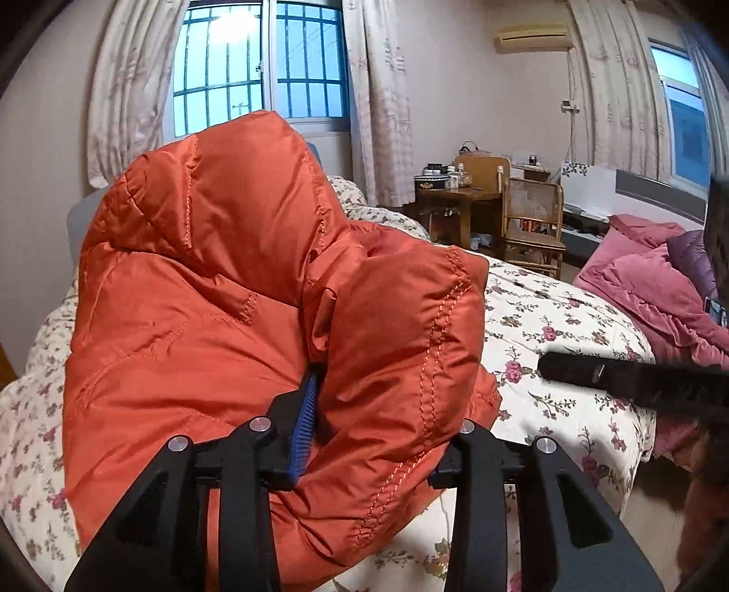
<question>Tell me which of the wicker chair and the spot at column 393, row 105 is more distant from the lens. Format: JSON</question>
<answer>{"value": "wicker chair"}</answer>
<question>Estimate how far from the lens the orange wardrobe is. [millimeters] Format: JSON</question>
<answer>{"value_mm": null}</answer>
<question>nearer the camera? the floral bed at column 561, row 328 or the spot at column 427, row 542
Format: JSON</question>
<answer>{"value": "spot at column 427, row 542"}</answer>
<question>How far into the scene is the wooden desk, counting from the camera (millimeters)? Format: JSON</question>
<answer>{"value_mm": 1479}</answer>
